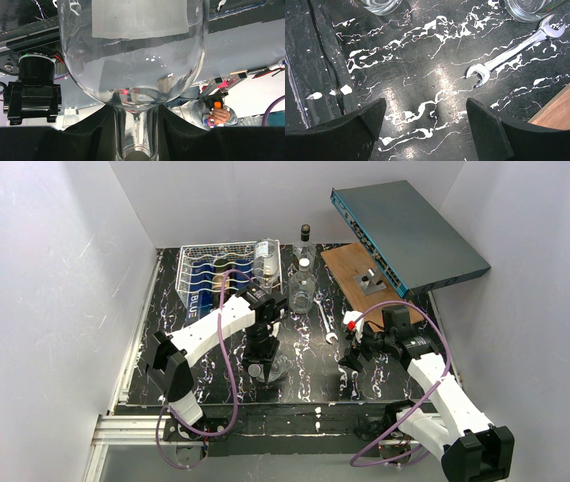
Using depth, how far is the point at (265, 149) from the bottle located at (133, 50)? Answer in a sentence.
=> My estimate is 2.6 inches.
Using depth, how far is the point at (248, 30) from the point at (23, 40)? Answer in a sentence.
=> My estimate is 19.1 inches.
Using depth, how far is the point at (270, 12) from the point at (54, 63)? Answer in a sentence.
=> My estimate is 18.5 inches.
